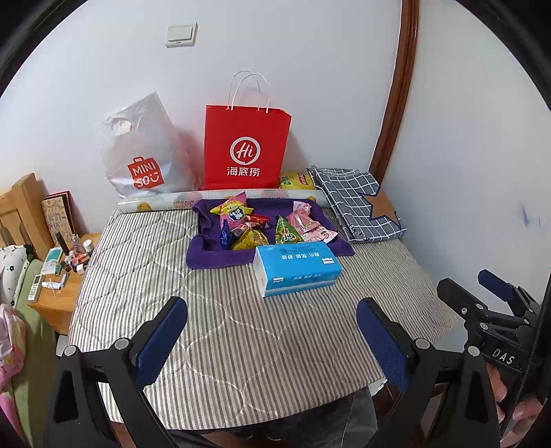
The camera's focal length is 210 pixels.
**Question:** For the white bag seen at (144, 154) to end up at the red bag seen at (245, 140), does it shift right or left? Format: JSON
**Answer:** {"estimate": "right"}

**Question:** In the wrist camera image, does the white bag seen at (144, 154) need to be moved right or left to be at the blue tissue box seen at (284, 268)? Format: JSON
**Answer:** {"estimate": "right"}

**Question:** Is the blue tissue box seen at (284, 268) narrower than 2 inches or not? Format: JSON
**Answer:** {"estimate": false}

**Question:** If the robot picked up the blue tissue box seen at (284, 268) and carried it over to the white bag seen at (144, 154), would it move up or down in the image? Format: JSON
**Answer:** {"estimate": "up"}

